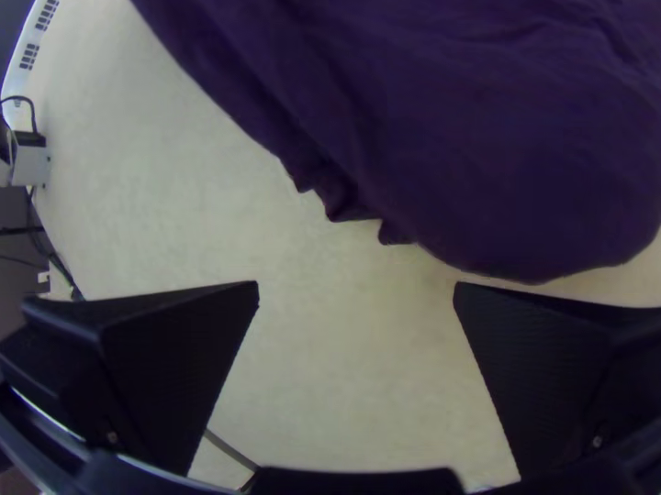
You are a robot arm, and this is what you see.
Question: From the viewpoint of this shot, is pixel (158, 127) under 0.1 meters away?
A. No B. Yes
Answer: A

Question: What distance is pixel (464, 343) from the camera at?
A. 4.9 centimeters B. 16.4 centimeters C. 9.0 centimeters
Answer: B

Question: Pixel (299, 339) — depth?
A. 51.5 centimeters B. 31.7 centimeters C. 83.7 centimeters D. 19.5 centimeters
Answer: D

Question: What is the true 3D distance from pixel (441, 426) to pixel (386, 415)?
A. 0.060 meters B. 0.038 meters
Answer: B

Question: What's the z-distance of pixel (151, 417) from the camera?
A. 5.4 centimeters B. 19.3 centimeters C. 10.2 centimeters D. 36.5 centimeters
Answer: A

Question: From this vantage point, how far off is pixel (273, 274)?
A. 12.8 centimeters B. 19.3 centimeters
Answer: B

